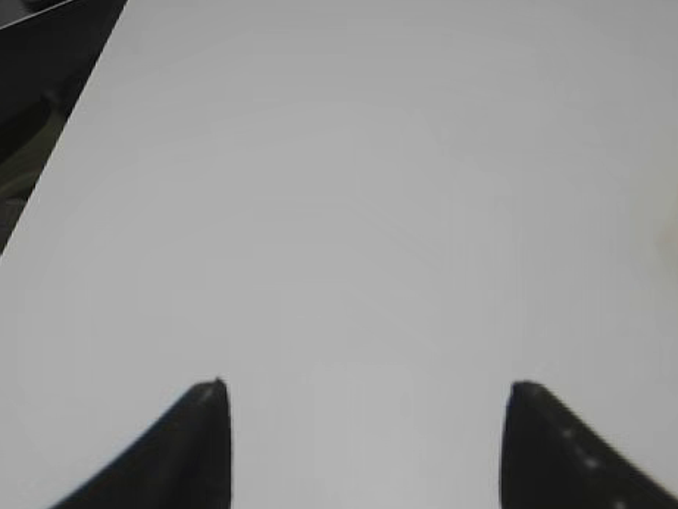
> How much distance lies between the surface at 136,364 and the surface at 506,174, point to point? Measure in millimetres.
Roughly 228 millimeters.
> For the log: distance between the surface at 397,205 and the surface at 600,166? Measure in millimetres.
Roughly 116 millimeters.
> How far is the surface at 325,116 from me, looking through this camera? Measure in millimetres.
Roughly 465 millimeters.
> Tell me: the surface at 350,122 or the surface at 136,364, which is nearer the camera?
The surface at 136,364.
> Please compare the surface at 600,166 and the surface at 411,16 and say which is nearer to the camera.
The surface at 600,166.
> what depth is the surface at 506,174 at
Measure in millimetres.
Roughly 413 millimeters.
